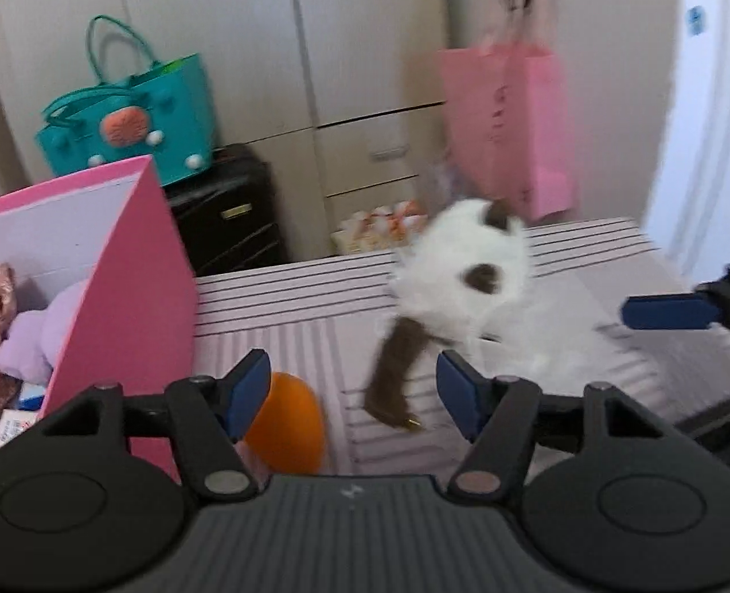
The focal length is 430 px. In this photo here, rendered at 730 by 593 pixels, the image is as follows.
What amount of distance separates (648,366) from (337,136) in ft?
2.898

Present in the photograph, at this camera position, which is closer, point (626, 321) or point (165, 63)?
point (626, 321)

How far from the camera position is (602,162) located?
0.537 m

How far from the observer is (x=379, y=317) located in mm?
270

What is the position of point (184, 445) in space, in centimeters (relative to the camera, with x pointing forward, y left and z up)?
(7.3, 3.4, -2.9)

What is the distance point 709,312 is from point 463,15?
0.896 metres

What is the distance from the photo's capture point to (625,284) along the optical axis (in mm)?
271

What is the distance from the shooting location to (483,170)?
2.505 feet

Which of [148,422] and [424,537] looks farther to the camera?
[148,422]

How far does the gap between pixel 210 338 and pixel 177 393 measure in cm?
18.0

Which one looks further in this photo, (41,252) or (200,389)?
(41,252)

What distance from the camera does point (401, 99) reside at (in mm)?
946

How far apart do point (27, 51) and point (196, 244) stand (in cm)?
58.9

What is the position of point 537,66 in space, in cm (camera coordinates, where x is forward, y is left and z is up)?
(51.1, -25.0, 32.2)

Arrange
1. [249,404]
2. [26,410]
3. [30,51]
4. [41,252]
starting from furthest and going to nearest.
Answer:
1. [30,51]
2. [41,252]
3. [26,410]
4. [249,404]

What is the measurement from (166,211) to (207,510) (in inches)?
8.84

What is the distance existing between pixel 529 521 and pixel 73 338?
136 millimetres

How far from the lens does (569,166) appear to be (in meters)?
0.608

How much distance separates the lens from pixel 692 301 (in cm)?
16.3

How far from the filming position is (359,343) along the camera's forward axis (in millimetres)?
255

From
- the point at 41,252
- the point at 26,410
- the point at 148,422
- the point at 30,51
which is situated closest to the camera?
the point at 148,422

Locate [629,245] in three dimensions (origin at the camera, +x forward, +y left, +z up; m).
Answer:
(0.304, -0.219, 0.038)

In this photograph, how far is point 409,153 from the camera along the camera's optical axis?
41.38 inches
